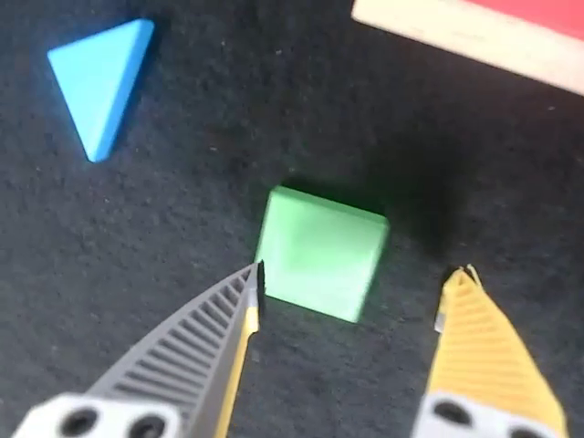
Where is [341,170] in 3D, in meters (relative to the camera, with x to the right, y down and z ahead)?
(0.018, -0.013, 0.123)

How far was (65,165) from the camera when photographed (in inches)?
5.66

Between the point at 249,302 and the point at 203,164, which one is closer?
the point at 249,302

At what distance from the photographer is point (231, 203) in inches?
5.31

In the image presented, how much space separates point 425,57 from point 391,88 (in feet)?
0.036

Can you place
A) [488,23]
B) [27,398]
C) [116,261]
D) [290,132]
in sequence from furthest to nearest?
[27,398] > [116,261] > [290,132] > [488,23]

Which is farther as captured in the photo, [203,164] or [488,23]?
[203,164]

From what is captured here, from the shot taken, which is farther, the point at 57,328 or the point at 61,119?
the point at 57,328

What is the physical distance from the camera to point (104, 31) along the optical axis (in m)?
0.124

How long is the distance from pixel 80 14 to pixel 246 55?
53 mm

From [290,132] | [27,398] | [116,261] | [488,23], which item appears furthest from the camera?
[27,398]

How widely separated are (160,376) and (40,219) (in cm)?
10.1

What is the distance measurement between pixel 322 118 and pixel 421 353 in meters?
0.084

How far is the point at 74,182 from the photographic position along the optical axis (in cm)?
14.5

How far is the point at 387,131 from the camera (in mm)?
117

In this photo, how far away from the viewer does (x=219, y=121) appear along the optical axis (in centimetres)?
12.6

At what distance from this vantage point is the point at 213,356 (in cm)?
9.0

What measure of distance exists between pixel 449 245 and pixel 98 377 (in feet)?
0.496

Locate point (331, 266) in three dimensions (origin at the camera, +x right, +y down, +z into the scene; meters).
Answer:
(0.015, 0.016, 0.125)

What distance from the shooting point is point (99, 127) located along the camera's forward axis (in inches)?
5.07

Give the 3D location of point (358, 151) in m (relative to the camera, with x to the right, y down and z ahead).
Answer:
(0.022, -0.018, 0.120)

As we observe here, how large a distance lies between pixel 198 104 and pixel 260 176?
0.029 meters

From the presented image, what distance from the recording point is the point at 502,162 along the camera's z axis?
113 millimetres
